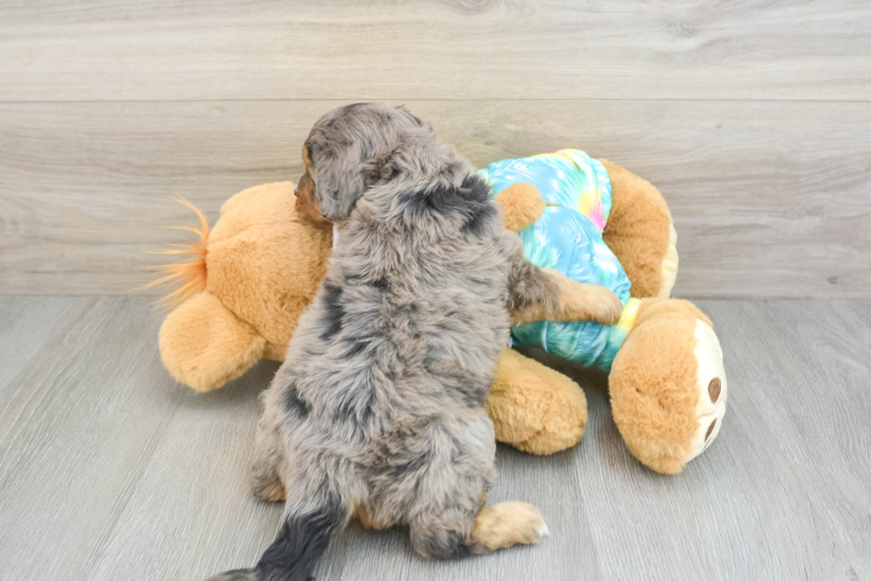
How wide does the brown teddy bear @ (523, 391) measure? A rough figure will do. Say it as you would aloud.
seventeen centimetres
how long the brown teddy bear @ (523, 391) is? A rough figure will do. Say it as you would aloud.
thirty-eight centimetres
